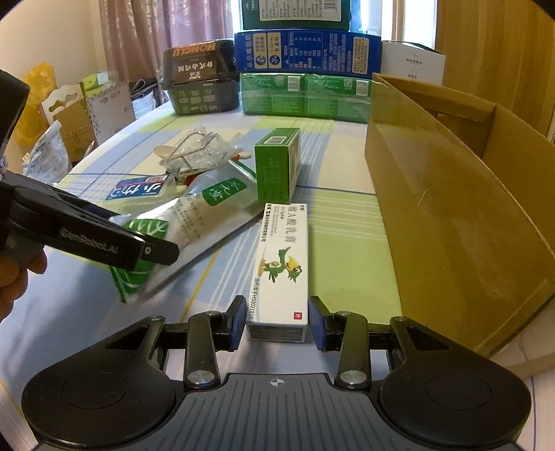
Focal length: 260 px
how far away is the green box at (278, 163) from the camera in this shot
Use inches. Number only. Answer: 8.8
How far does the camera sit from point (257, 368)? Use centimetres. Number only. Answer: 15.4
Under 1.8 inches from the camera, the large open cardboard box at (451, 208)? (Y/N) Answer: N
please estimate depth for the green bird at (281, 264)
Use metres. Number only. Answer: 0.164
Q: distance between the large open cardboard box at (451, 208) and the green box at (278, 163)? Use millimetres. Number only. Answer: 151
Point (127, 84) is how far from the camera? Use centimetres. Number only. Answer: 107.2
